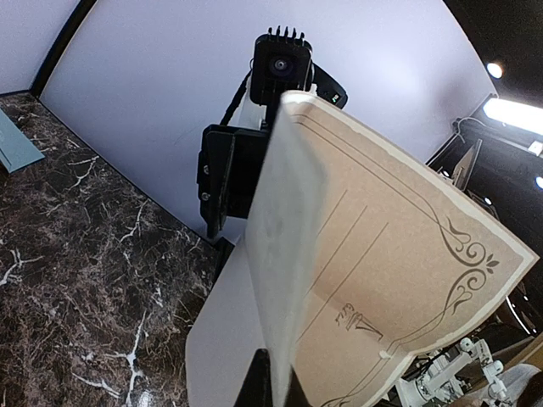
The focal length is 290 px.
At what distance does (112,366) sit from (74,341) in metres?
0.064

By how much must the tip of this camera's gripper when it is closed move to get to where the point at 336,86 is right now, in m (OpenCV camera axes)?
(0.068, -0.170, 0.173)

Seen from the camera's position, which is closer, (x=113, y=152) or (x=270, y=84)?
(x=270, y=84)

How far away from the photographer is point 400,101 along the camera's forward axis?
2.220 ft

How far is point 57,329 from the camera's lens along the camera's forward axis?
0.984ft

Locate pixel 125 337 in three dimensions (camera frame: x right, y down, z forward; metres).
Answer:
(-0.213, 0.202, 0.380)

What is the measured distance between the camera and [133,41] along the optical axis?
2.000 ft

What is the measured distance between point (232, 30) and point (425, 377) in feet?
3.994

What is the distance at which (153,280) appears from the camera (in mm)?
517

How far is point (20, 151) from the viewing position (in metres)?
0.437

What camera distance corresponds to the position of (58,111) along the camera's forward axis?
66.7cm

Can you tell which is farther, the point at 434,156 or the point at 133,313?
the point at 434,156

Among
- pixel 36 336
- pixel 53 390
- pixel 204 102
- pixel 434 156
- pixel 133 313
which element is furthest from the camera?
pixel 434 156

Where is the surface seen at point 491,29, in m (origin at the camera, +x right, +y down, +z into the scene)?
(1.889, -1.460, 1.590)

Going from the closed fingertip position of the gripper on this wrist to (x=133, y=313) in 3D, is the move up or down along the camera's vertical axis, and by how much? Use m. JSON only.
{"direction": "down", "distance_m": 0.125}

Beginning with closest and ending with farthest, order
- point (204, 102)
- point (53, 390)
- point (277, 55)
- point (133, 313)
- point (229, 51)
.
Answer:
point (277, 55) < point (53, 390) < point (133, 313) < point (229, 51) < point (204, 102)

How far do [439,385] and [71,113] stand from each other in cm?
144.3

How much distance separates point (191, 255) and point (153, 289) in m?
0.176

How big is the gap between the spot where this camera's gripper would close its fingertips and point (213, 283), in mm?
585

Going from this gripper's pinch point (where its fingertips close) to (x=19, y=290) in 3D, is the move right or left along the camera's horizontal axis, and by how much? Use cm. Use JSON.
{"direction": "left", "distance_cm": 33.9}

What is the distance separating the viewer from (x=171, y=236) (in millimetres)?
663

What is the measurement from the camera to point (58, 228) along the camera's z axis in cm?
41.7

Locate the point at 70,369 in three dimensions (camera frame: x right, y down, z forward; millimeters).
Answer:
(-249, 211, 275)

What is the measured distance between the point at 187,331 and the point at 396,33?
82.8 centimetres

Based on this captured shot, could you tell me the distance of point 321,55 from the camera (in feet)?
2.085

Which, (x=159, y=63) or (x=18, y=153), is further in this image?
(x=159, y=63)

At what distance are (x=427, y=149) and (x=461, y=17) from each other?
2194 millimetres
